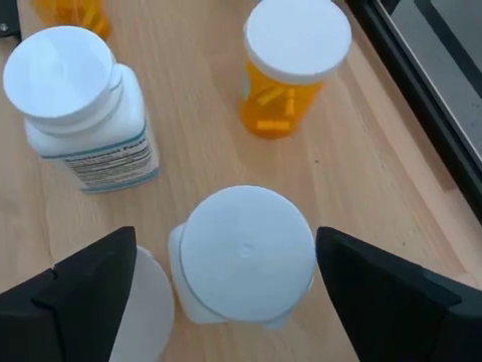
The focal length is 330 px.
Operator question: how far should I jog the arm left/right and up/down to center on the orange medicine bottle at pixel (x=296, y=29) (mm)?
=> To point right at the orange medicine bottle at pixel (x=296, y=29), I need to shift 31 millimeters to the right and 68 millimeters up.
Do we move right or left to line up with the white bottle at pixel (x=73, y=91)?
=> Relative to the gripper, the white bottle at pixel (x=73, y=91) is on the left.
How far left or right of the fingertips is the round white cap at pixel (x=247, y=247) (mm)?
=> The sideways correction needed to align the end effector with the round white cap at pixel (x=247, y=247) is 3 millimeters to the right.
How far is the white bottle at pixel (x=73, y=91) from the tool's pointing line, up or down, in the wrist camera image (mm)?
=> From the hand camera's perspective, the white bottle at pixel (x=73, y=91) is offset from the gripper centerline by 46 millimeters up.
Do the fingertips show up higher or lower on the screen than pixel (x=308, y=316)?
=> The fingertips are higher in the camera image.
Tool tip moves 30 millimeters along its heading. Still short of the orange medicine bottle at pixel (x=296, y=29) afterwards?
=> yep
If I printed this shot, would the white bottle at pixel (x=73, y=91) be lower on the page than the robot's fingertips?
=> Nope.
